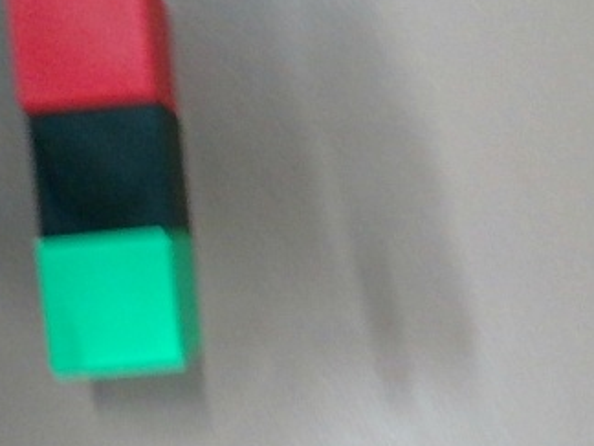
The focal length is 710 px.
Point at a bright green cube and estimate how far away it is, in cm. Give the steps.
Position in the image: (116, 287)
Edge pixels: (112, 230), (125, 374)
Size in pixels = √((125 - 112)² + (374 - 230)²) = 145 px
Real size ≈ 3.7 cm
Depth = focal length × real size / size in pixels = 710 × 3.7 / 145 = 18.1 cm
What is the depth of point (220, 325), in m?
0.223
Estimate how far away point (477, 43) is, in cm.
22.2
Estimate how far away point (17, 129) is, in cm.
21.9
